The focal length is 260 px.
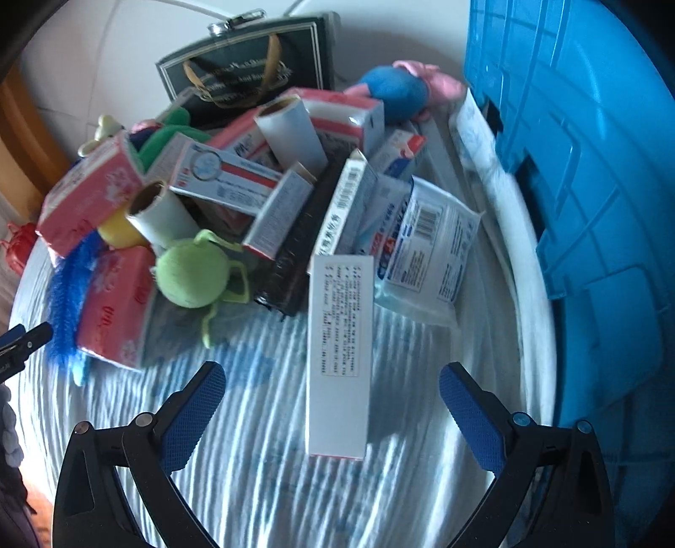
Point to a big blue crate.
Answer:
(591,190)

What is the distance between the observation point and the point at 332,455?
5.69 inches

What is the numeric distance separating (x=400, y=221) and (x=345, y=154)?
88mm

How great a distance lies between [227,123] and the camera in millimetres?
355

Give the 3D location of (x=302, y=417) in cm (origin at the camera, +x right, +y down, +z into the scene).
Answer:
(-2.2, 9.6, 17.6)

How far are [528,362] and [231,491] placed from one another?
0.844ft

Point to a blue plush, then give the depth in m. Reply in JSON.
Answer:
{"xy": [397, 95], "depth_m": 0.270}

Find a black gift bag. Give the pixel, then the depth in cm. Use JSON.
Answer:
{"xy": [249, 72], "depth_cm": 26.9}

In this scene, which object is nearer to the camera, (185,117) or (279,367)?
(279,367)

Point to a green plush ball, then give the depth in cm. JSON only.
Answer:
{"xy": [194, 274], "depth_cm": 18.6}

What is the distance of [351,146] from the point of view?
23.1cm

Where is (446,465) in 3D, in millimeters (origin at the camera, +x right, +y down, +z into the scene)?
(84, 130, 145)

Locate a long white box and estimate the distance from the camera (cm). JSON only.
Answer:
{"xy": [340, 354], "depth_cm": 15.9}

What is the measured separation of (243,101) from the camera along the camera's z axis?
1.037 feet

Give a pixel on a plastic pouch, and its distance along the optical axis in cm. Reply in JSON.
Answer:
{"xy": [426, 249], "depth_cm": 18.2}

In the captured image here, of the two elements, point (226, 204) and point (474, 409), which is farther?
point (226, 204)

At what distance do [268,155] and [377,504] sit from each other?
0.321 metres

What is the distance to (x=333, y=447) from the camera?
14.5cm

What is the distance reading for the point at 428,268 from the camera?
0.179 m

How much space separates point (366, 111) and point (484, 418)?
251 mm

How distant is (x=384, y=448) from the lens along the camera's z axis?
0.162 m

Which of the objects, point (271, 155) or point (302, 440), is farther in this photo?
point (271, 155)

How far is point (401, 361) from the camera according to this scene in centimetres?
18.9
